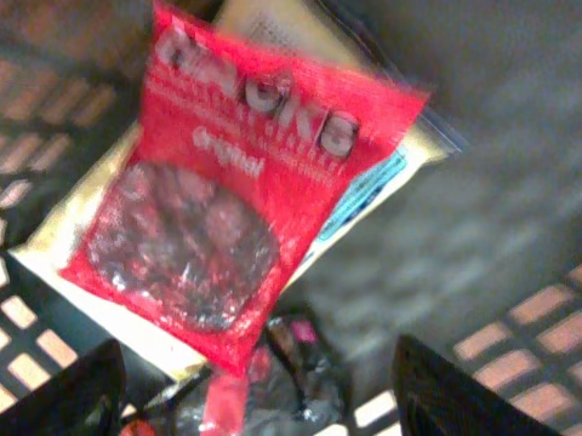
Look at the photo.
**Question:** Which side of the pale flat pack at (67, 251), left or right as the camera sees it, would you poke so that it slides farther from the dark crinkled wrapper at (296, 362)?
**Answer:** right

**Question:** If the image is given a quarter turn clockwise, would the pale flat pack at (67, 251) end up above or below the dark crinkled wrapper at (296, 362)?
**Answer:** above

